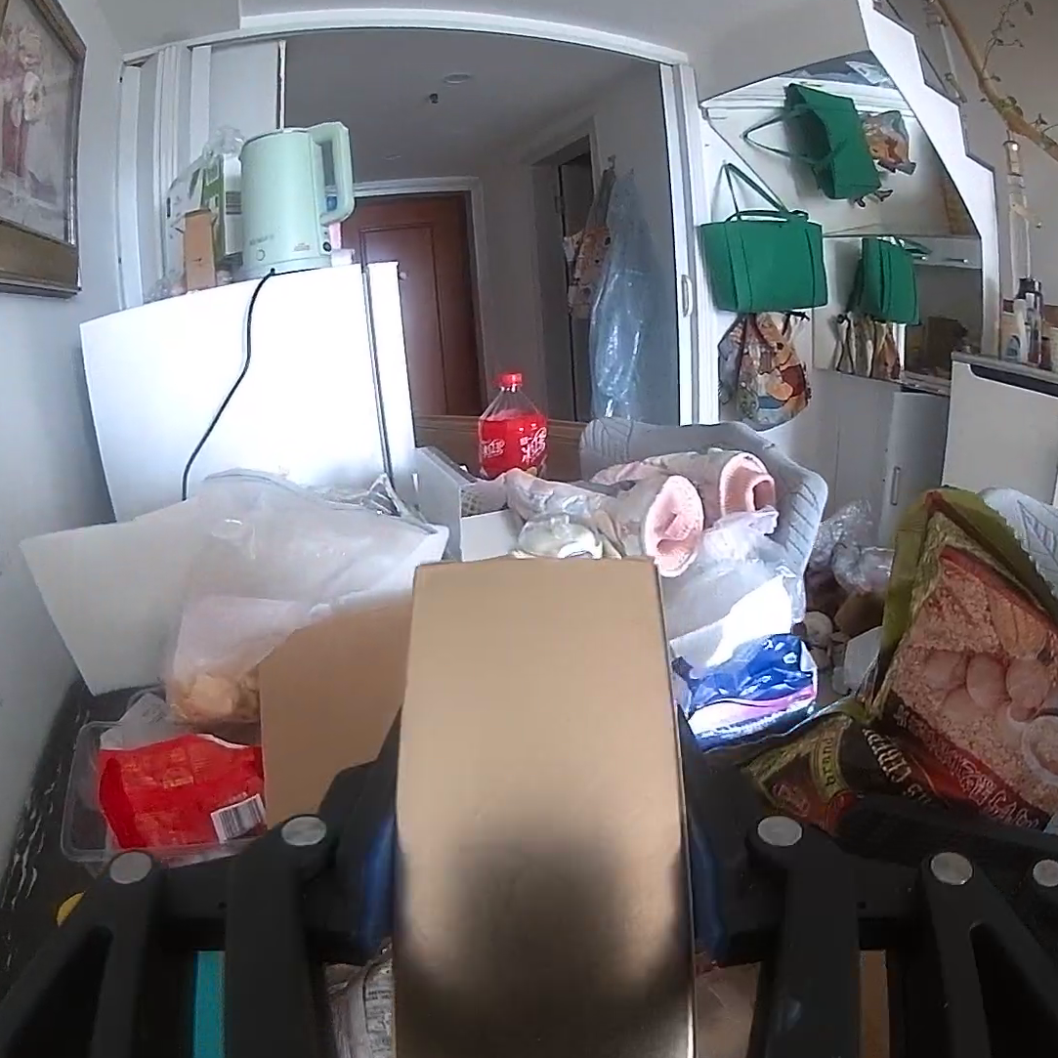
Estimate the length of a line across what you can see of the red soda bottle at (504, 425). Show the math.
Actual size ≈ 9.3 cm
Edge pixels: (477, 425), (547, 425)
Apparent size = 547 − 477 = 70 px
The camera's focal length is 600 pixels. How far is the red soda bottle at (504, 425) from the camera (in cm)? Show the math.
Distance from the camera = focal length × actual size ÷ apparent size = 600 × 9.3 ÷ 70 = 79.7 cm
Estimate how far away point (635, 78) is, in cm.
156.7
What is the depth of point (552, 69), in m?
1.589
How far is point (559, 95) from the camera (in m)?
1.872
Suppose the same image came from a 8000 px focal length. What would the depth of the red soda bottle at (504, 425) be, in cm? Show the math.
Distance from the camera = focal length × actual size ÷ apparent size = 8000 × 9.3 ÷ 70 = 1062.9 cm
